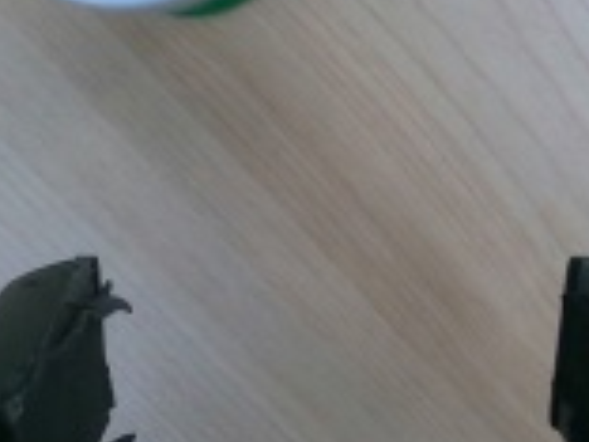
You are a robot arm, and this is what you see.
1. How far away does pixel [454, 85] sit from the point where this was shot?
5.8 in.
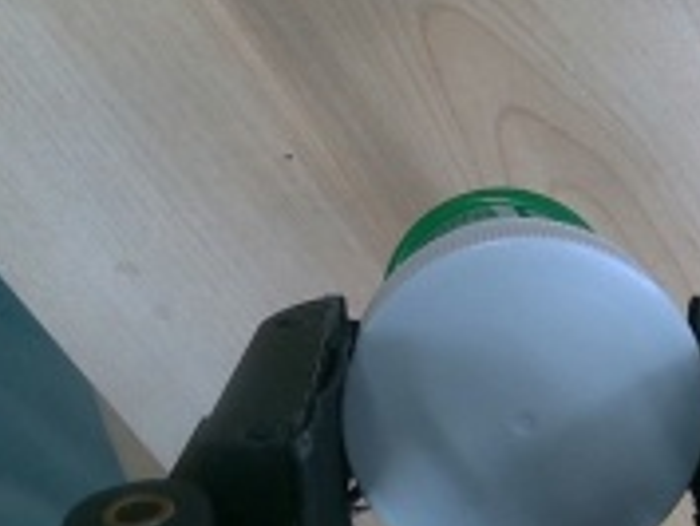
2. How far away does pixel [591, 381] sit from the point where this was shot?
3.4 in.
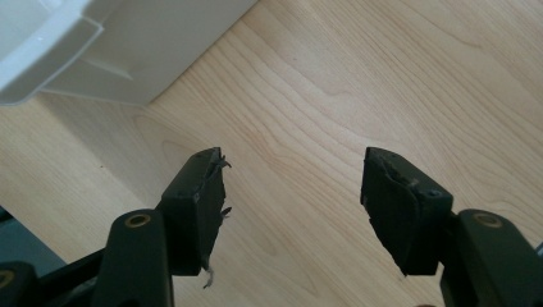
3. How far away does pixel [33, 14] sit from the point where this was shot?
8.1 in.
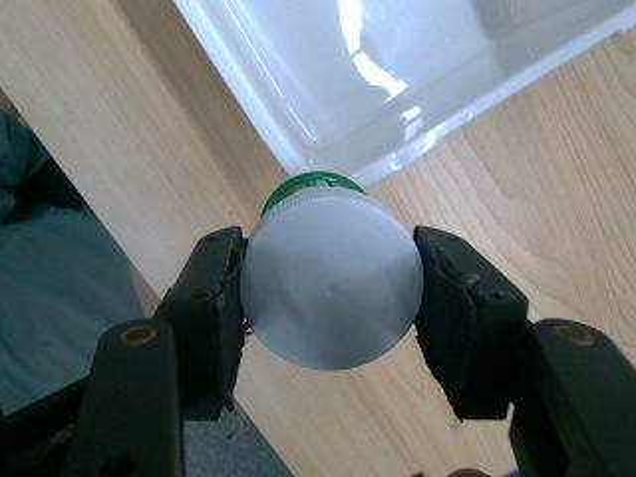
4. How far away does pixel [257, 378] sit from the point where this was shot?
12.7 in.
